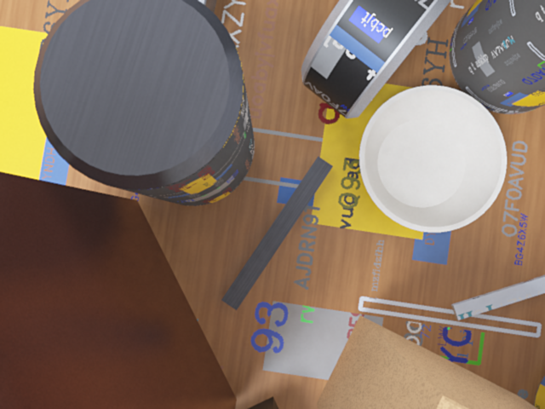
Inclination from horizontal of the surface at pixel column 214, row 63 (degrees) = 0 deg
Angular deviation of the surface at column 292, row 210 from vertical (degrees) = 90 deg
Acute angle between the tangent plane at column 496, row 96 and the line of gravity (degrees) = 0 deg
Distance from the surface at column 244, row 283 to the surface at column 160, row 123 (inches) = 5.3 in
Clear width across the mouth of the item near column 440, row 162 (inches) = 2.7 in
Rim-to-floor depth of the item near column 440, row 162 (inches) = 0.8 in
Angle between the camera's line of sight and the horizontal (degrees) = 87 deg
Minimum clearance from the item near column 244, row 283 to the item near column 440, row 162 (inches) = 0.7 in
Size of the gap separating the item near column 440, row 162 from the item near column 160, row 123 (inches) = 2.1 in
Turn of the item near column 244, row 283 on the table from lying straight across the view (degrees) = 56 deg
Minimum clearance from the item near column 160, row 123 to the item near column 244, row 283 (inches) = 1.0 in
